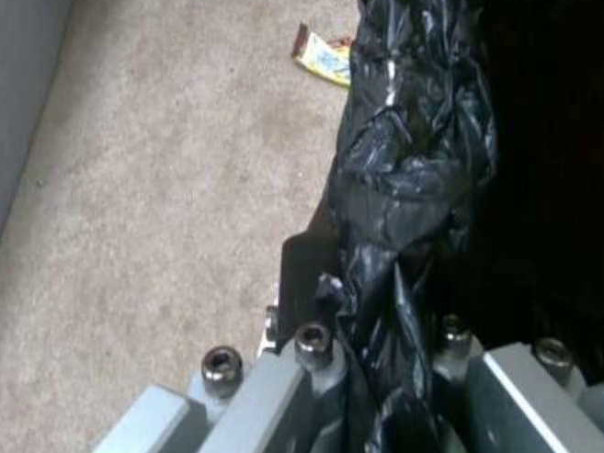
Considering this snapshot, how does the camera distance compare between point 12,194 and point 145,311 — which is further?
point 12,194

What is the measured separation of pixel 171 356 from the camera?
1.656 feet

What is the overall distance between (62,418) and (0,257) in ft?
0.742

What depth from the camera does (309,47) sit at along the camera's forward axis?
657mm

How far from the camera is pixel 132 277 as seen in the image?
0.556 meters

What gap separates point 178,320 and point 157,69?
0.352 metres

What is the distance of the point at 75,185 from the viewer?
64.1 centimetres

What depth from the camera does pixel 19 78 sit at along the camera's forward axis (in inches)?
26.05

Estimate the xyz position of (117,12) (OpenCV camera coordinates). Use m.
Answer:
(-0.337, -0.293, 0.818)

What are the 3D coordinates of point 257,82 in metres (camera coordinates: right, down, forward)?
(-0.066, -0.161, 0.677)

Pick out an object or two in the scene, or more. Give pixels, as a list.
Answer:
- black liner [404,175]

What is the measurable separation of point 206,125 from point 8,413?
1.203ft

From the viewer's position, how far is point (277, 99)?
65.5cm

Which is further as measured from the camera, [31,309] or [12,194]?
[12,194]

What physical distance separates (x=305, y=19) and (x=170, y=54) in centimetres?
22.5

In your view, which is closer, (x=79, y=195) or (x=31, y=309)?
(x=31, y=309)

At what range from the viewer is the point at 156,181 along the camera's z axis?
0.621 meters

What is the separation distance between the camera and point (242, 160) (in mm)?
615
